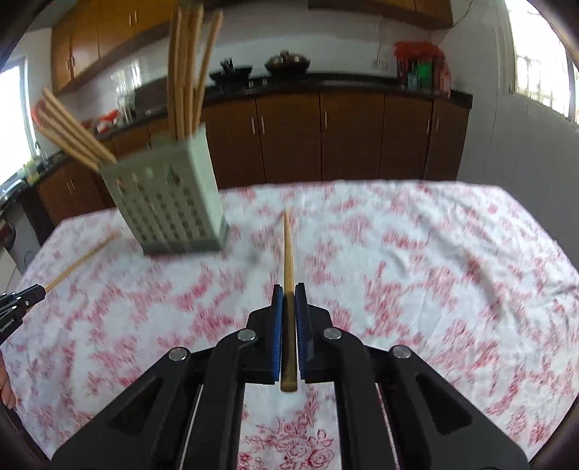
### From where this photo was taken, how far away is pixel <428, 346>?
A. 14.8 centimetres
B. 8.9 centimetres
A

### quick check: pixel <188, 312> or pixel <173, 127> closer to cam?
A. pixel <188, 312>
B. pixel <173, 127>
B

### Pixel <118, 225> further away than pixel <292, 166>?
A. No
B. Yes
A

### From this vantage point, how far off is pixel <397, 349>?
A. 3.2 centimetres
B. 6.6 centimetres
B

